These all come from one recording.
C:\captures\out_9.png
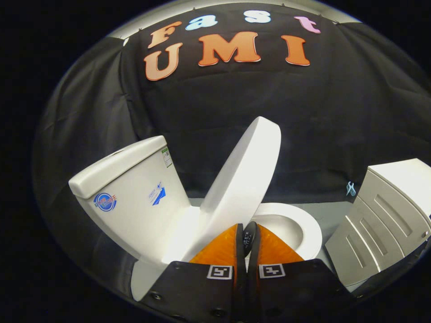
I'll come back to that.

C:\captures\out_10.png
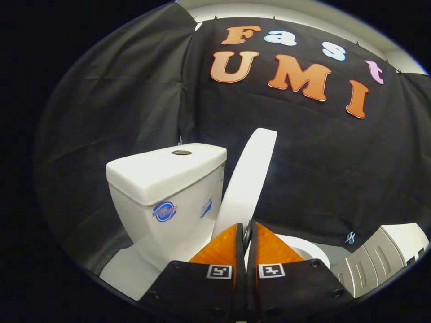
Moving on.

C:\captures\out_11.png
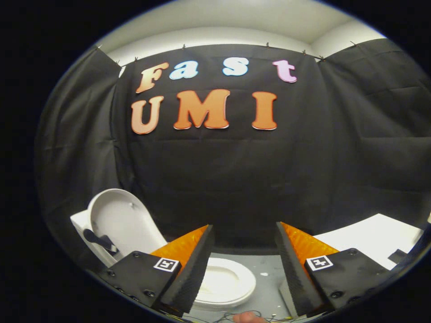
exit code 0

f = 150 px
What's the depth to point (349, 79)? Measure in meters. 0.698
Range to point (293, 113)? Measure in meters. 0.921
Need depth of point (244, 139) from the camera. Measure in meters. 0.985
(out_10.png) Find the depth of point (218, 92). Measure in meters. 0.982
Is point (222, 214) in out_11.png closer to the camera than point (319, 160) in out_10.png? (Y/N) N
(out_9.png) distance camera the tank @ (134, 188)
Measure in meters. 0.321
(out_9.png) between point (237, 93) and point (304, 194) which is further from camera point (304, 194)
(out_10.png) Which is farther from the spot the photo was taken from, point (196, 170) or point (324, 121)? point (324, 121)
